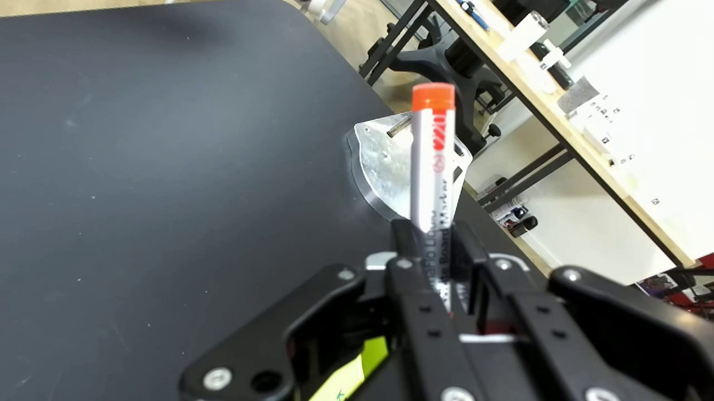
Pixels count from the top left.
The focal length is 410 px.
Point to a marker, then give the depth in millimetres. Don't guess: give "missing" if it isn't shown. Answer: (434,161), 161 millimeters
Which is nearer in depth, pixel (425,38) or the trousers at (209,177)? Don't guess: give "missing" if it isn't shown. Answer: missing
